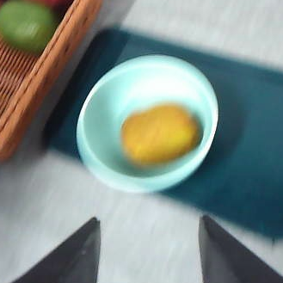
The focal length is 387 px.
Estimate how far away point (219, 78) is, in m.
0.392
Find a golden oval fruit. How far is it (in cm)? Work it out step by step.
Pixel: (27, 25)
Edge pixels: (13, 47), (36, 1)
Span in pixels = √((36 - 13)² + (47 - 1)²) = 51 px
True span ≈ 5.3 cm
Distance = focal length · true span / span in pixels = 387 · 5.3 / 51 = 40.2 cm
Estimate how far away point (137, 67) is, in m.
0.357
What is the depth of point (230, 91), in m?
0.385
